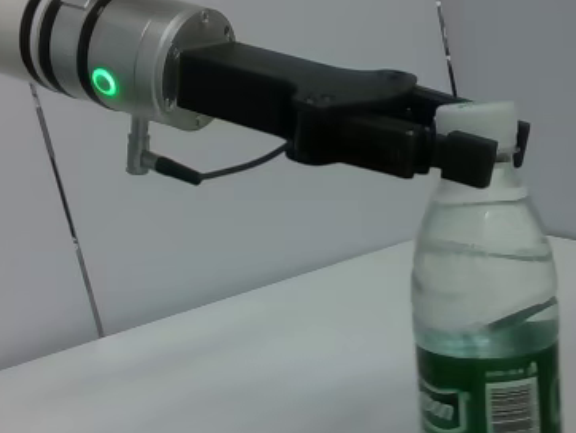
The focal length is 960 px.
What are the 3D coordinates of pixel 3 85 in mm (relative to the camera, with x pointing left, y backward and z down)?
(243, -850, -113)

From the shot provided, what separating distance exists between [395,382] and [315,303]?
23.2cm

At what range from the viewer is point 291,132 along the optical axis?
1.285ft

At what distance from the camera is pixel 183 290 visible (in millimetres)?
924

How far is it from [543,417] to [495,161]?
0.347 ft

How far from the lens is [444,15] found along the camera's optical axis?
966 millimetres

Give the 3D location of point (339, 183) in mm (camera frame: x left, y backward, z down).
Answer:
(-52, -962, -33)

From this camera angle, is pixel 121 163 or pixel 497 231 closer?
pixel 497 231

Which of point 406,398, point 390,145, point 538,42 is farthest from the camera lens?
point 538,42

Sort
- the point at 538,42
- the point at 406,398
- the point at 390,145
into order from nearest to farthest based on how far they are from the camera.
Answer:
the point at 390,145
the point at 406,398
the point at 538,42

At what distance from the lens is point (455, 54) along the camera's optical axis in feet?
3.173

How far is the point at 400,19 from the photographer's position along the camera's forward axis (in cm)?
96.0

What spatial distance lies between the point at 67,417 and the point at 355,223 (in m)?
0.383

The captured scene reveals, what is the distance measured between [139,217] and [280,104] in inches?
20.90

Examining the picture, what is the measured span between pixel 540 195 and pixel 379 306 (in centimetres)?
21.2

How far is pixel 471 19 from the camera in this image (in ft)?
3.029

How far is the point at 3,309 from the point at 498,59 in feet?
1.653

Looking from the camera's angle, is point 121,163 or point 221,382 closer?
point 221,382

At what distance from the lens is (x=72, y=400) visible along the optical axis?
0.725 metres

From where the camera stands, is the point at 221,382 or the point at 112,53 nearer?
the point at 112,53

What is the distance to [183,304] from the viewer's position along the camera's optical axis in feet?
3.037

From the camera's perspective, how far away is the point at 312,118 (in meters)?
0.379

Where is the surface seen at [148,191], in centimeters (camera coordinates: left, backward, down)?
(12.9, -90.3, -2.3)
